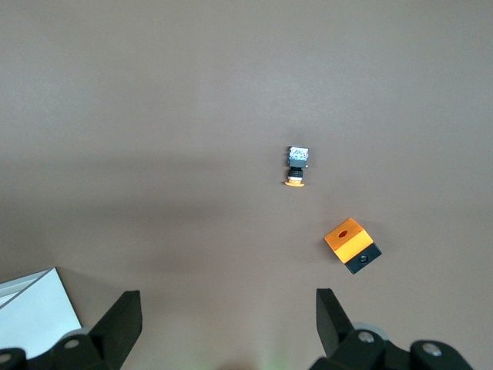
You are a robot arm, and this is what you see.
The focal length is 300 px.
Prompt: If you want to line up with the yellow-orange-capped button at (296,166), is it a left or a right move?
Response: Right, as far as I can tell.

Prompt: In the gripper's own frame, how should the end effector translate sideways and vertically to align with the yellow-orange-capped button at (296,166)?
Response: The gripper should go 10.8 centimetres to the right and 4.8 centimetres up.

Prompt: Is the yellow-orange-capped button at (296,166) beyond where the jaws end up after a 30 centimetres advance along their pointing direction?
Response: Yes

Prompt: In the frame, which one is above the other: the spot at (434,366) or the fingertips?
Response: In the frame, the fingertips are above the spot at (434,366).

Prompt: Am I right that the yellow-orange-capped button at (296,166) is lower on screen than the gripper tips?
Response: No.

